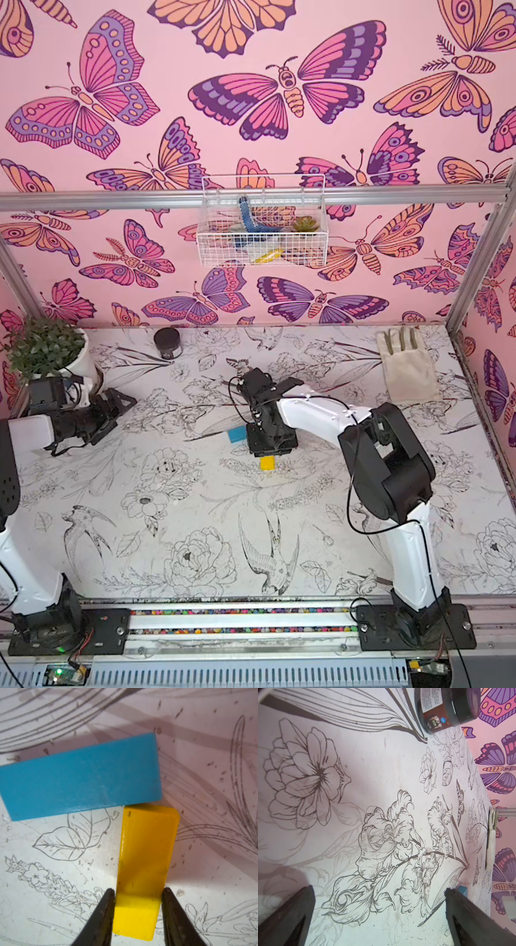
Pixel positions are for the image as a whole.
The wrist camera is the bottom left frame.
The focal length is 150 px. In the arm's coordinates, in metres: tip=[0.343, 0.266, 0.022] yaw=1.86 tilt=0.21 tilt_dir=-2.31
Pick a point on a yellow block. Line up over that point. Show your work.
Yellow block: at (147, 849)
Going straight down, the gripper lands at: (139, 897)
Gap right in the picture ≈ 0.004 m
Gap up in the picture ≈ 0.035 m
Picture right, in the arm's axes = (cos(yaw), sin(yaw)) = (cos(1.86), sin(1.86)) = (-0.285, 0.958)
Picture up, in the arm's axes = (-sin(yaw), cos(yaw)) = (-0.958, -0.285)
Move = gap right × picture right + gap up × picture up = 0.004 × (-0.285, 0.958) + 0.035 × (-0.958, -0.285) = (-0.035, -0.006) m
New position = tip + move = (0.343, 0.266) + (-0.035, -0.006) = (0.308, 0.260) m
Length of the move = √((-0.035)² + (-0.006)²) = 0.036 m
Lined up already (within 0.02 m)? 0.036 ≥ 0.02, so no
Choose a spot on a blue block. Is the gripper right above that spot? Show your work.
Blue block: at (75, 777)
Going straight down, the gripper lands at: (139, 897)
Gap right in the picture ≈ -0.034 m
Gap up in the picture ≈ 0.072 m
Picture right, in the arm's axes = (cos(yaw), sin(yaw)) = (cos(1.86), sin(1.86)) = (-0.285, 0.958)
Picture up, in the arm's axes = (-sin(yaw), cos(yaw)) = (-0.958, -0.285)
Move = gap right × picture right + gap up × picture up = -0.034 × (-0.285, 0.958) + 0.072 × (-0.958, -0.285) = (-0.059, -0.053) m
New position = tip + move = (0.343, 0.266) + (-0.059, -0.053) = (0.284, 0.213) m
Length of the move = √((-0.059)² + (-0.053)²) = 0.079 m
Lined up (within 0.02 m)? 0.079 ≥ 0.02, so no
